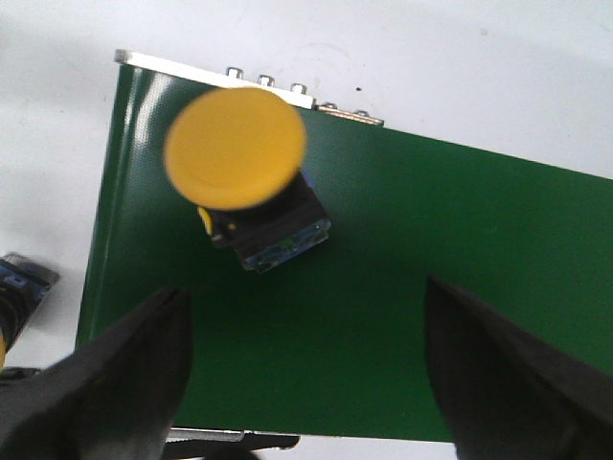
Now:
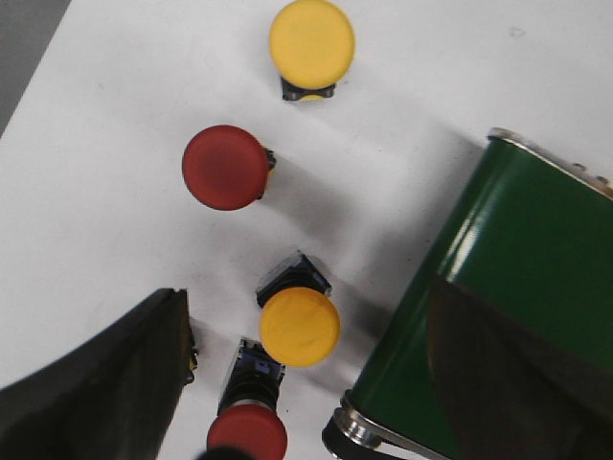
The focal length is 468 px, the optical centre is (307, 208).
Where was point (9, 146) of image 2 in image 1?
out of view
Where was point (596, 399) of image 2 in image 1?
on the gripper
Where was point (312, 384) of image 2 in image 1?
hidden
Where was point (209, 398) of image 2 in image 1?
out of view
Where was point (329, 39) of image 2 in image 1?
out of view
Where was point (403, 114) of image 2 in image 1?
[72, 64]
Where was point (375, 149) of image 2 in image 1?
[55, 114]
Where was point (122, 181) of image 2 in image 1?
out of view
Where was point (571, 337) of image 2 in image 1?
[284, 263]
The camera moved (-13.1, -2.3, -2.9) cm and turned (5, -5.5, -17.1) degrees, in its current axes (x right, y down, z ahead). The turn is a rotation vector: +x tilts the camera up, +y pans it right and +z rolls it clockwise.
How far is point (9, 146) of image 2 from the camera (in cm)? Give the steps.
Same point in image 1: out of view, so can't triangulate
Depth by eye ≈ 27.4 cm
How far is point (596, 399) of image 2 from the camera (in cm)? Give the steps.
Same point in image 1: it moves with the camera, so can't triangulate
Depth by eye ≈ 6.6 cm
